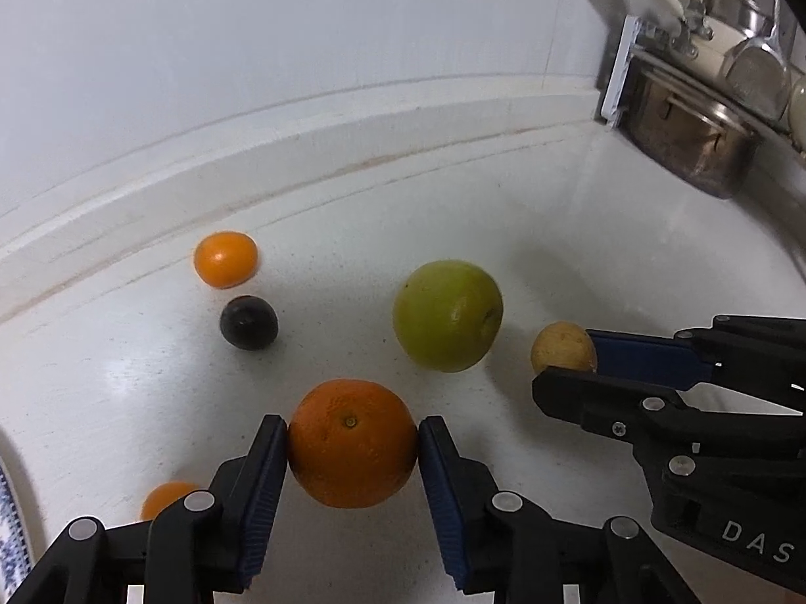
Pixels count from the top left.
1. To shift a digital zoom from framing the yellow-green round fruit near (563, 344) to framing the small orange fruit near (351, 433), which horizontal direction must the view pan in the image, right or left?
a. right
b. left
b. left
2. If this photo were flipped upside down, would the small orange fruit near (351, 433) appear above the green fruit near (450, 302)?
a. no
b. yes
b. yes
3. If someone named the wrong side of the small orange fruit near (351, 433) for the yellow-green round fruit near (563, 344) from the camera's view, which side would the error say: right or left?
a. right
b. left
b. left
